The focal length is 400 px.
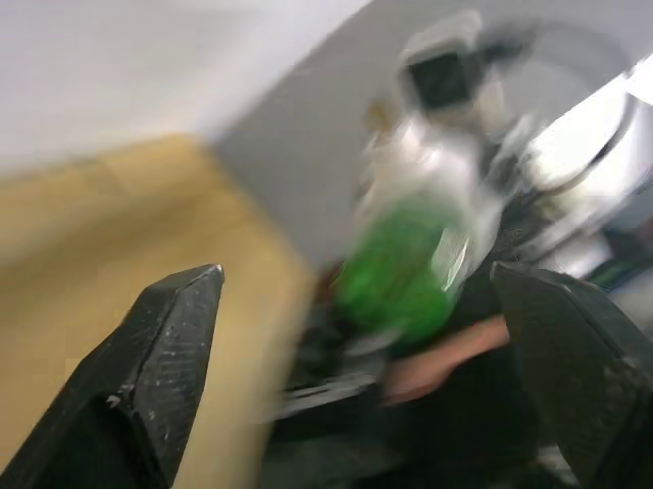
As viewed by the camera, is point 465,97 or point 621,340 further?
point 465,97

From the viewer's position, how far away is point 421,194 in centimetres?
16.1

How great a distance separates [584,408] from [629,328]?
16 mm

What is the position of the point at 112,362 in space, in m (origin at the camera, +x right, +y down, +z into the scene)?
(-0.032, 0.019, 0.062)

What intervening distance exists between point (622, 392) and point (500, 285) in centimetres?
4.3

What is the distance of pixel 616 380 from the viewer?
0.06 metres

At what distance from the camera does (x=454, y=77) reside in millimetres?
232

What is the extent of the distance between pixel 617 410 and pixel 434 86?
0.709 ft

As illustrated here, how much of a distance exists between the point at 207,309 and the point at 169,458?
3.0 centimetres

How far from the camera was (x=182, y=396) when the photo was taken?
73 millimetres

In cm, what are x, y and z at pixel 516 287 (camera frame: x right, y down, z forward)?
(4.6, 1.1, 9.3)

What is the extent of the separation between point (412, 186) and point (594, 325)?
10.3cm

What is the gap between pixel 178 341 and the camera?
72mm

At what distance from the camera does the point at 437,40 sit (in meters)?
0.23

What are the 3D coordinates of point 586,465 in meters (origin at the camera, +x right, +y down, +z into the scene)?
(0.046, 0.039, 0.069)

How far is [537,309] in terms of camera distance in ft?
0.27

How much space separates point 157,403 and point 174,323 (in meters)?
0.01

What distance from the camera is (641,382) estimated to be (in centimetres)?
5.8

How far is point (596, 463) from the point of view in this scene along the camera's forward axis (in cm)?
6.7
